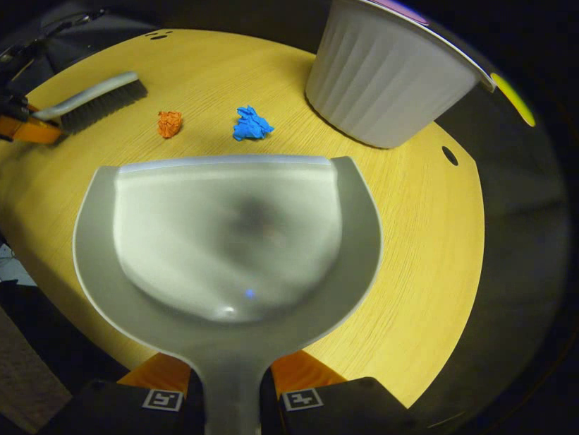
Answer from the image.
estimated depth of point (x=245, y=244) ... 6.2 inches.
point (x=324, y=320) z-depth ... 4.7 inches.
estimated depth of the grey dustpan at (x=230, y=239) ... 6.2 inches.
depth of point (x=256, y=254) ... 6.2 inches.
